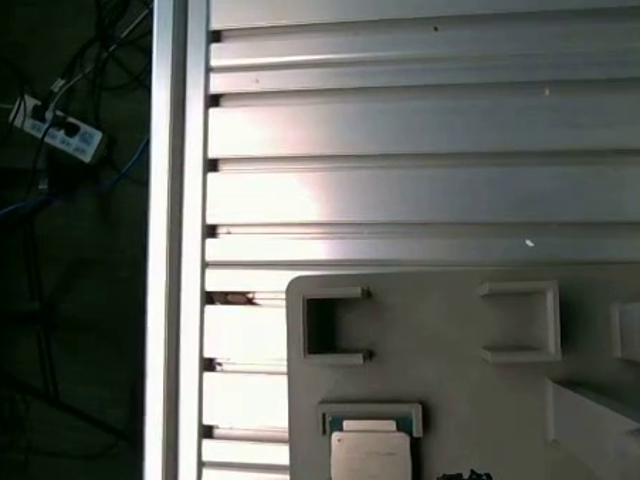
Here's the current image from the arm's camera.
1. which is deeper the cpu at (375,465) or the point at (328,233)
The point at (328,233)
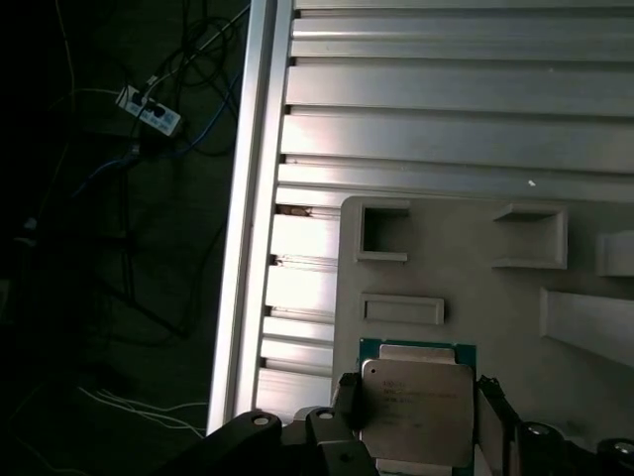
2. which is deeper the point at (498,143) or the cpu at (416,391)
The point at (498,143)
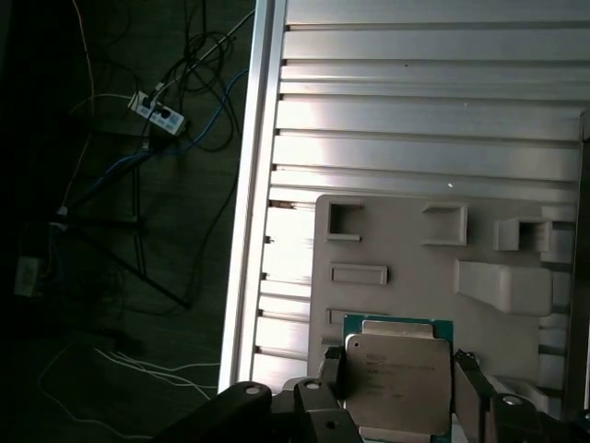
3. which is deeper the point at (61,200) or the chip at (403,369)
The point at (61,200)
